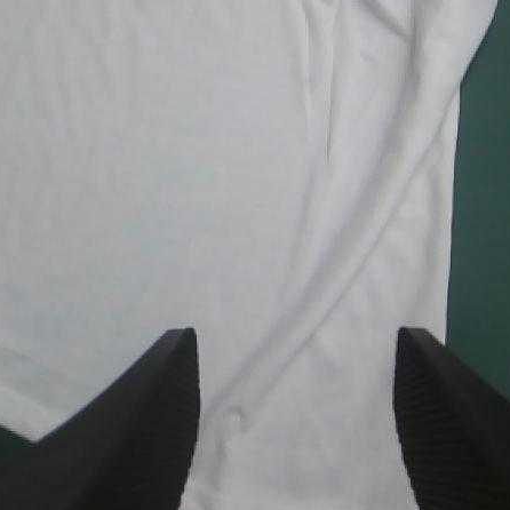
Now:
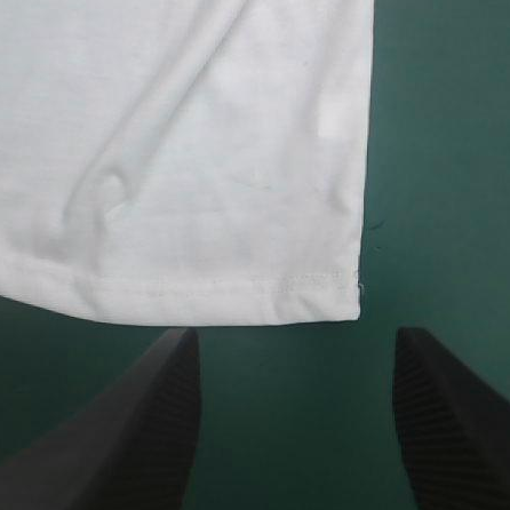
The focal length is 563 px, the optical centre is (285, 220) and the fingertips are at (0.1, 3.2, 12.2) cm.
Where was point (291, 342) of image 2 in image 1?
out of view
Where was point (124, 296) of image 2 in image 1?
out of view
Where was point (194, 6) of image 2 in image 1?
[307, 280]
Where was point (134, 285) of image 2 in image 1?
[244, 502]
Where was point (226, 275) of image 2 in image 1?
[319, 503]
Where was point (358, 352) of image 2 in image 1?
out of view
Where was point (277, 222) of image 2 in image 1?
[363, 462]
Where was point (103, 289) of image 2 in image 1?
[219, 504]
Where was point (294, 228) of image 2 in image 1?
[378, 469]
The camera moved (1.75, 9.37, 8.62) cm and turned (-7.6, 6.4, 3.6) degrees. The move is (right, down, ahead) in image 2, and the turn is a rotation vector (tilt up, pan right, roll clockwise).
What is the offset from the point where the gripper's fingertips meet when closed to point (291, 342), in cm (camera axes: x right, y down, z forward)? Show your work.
In image 1: out of view, so can't triangulate
Estimated depth ~ 26.8 cm
Right of the camera = (x - centre x) * depth / focal length = (291 - 285) * 26.8 / 563 = 0.3 cm
Down from the camera = (y - centre y) * depth / focal length = (342 - 220) * 26.8 / 563 = 5.8 cm
Offset = (right, down, depth) - fingertips = (0.3, 5.8, 26.8) - (0.1, 3.2, 12.2) = (0.2, 2.6, 14.6) cm
Between the fingers? no
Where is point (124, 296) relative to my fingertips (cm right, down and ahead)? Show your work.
In image 1: out of view, so can't triangulate
Estimated depth ~ 25.9 cm
Right of the camera = (x - centre x) * depth / focal length = (124 - 285) * 25.9 / 563 = -7.4 cm
Down from the camera = (y - centre y) * depth / focal length = (296 - 220) * 25.9 / 563 = 3.5 cm
Offset = (right, down, depth) - fingertips = (-7.4, 3.5, 25.9) - (0.1, 3.2, 12.2) = (-7.5, 0.3, 13.7) cm
Between the fingers? no
